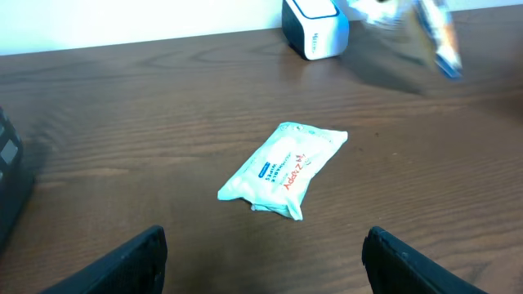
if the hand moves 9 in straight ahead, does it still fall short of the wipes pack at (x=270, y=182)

no

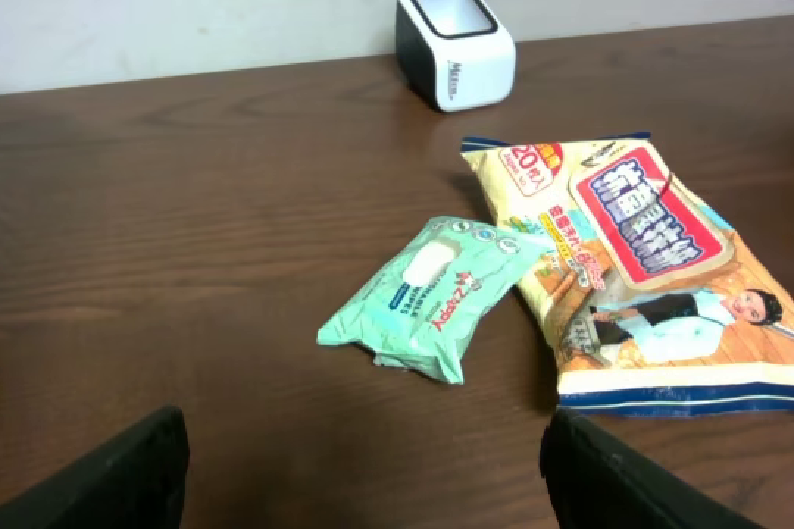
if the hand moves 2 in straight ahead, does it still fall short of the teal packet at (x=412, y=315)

yes

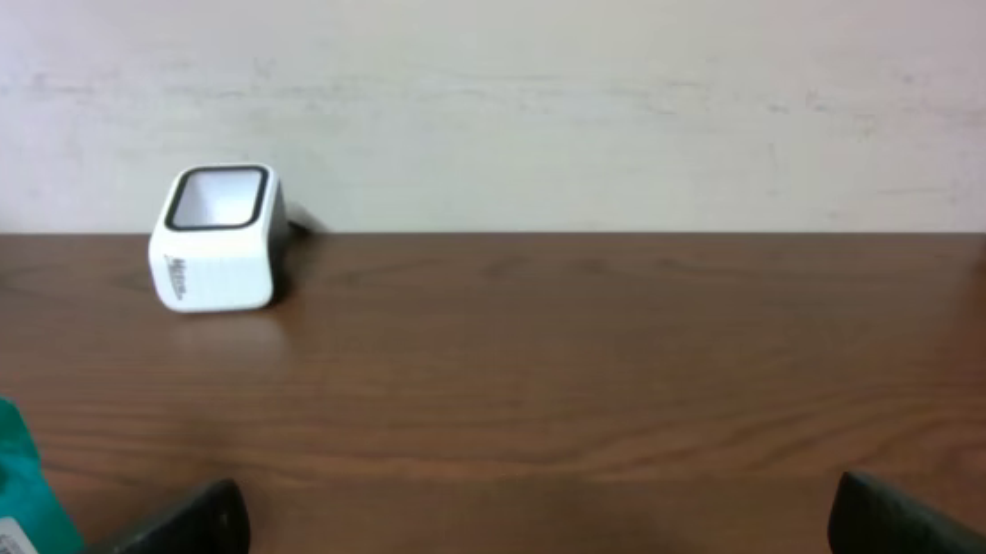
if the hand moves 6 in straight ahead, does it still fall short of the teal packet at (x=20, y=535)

no

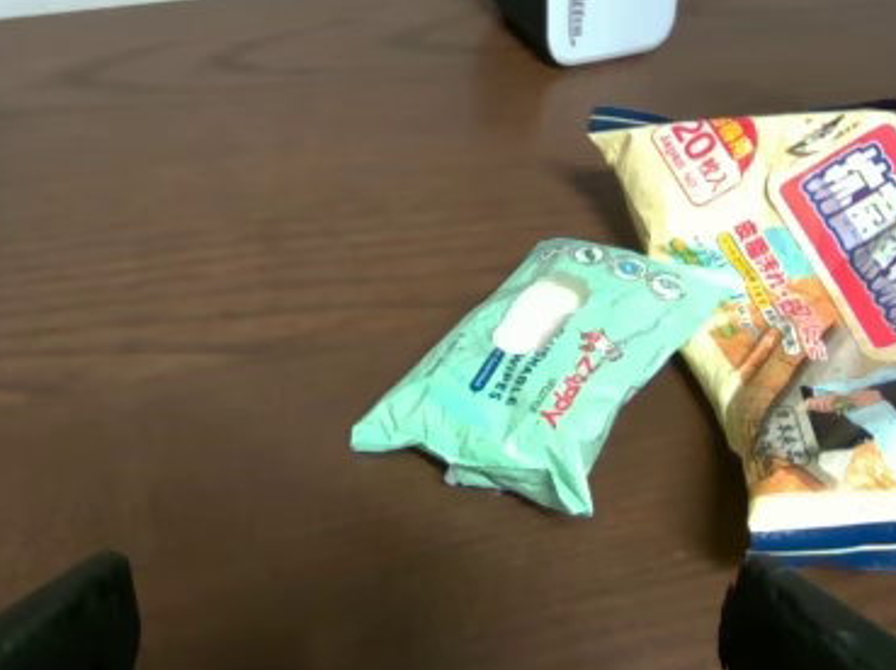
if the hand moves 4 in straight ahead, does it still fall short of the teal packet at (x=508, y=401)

yes

